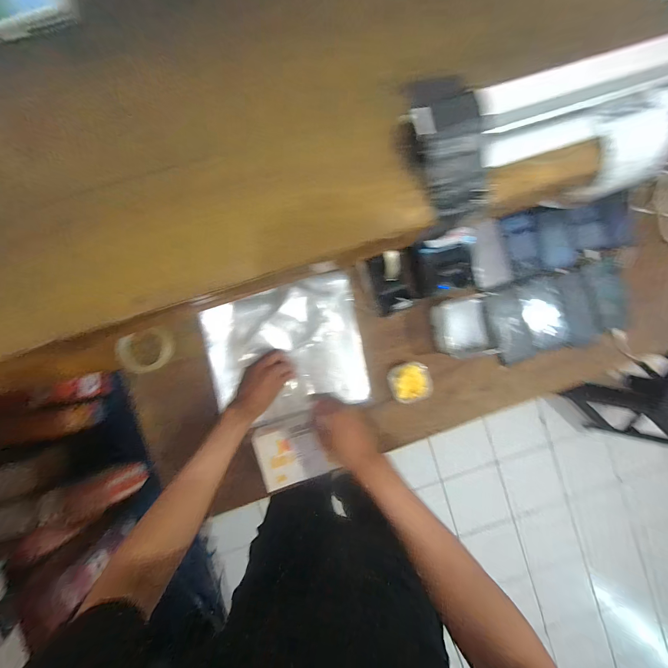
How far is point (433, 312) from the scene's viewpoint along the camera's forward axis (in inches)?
23.85

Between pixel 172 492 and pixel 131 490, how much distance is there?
0.929 metres

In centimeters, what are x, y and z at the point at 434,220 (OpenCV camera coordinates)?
(8.0, -9.1, 22.8)

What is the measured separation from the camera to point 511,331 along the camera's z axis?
64.4 centimetres

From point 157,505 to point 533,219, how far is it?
87.5 centimetres

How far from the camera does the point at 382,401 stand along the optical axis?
2.131 feet

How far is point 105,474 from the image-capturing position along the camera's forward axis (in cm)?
104.0

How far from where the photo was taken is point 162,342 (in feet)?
1.931

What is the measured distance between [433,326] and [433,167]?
17.12 inches

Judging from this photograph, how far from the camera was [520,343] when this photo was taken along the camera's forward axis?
651mm

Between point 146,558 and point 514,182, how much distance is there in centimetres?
58.6

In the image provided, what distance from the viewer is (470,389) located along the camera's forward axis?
65.9 cm

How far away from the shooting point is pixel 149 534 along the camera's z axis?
0.381 meters

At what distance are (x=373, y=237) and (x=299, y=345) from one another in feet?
1.223

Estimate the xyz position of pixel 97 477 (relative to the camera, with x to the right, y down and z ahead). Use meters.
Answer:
(-0.840, 0.509, 1.013)

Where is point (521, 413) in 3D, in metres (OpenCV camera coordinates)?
(0.426, 0.180, 0.648)

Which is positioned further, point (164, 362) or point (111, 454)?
point (111, 454)

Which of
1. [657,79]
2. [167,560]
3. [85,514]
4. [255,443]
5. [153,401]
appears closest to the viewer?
[657,79]

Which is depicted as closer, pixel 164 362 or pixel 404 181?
pixel 404 181

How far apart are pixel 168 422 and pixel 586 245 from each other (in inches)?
40.22

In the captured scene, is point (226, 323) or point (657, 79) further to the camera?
point (226, 323)

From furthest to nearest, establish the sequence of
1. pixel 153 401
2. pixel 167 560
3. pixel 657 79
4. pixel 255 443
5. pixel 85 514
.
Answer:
pixel 85 514 > pixel 153 401 > pixel 255 443 > pixel 167 560 > pixel 657 79

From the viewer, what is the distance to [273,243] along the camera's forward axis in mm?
219
